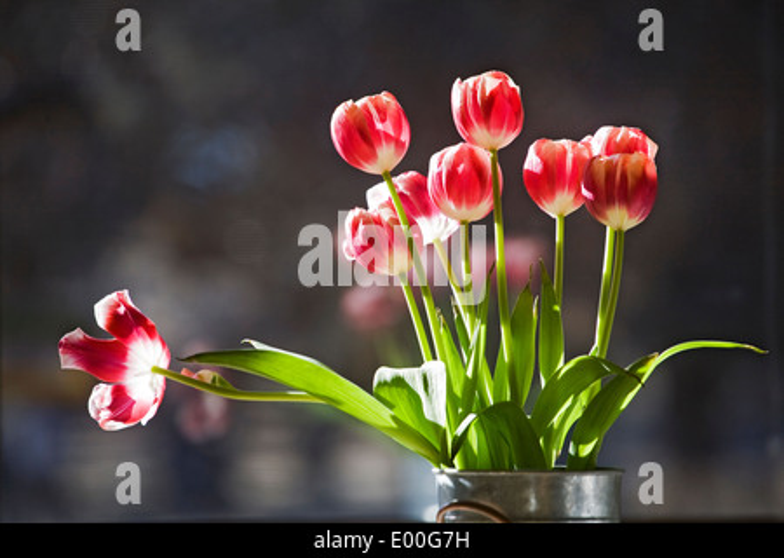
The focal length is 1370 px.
estimated 3D distance, the spot at pixel x=420, y=208 to the green leaf at pixel x=321, y=389 (cm): 17
the spot at pixel x=466, y=183 ↔ the green stem at pixel x=500, y=262 distance (cm): 6
the spot at pixel x=466, y=183 depth estimate (cm): 94
estimated depth of the vase rim (cm): 86
camera depth of the bouquet of tulips (cm): 99
